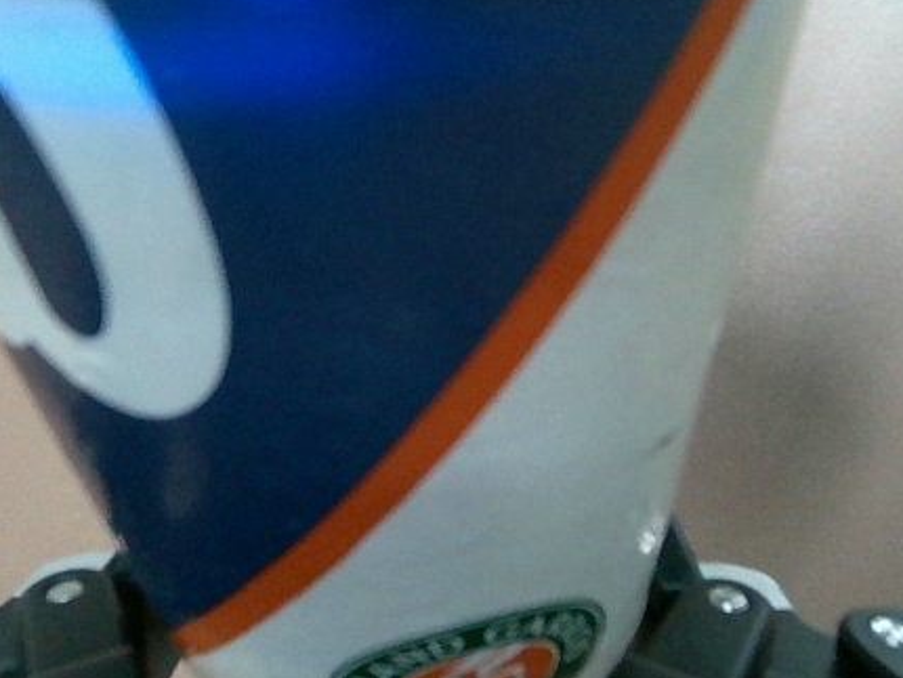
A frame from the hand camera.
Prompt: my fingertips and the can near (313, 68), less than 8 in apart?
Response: Yep

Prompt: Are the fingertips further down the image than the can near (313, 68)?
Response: Yep

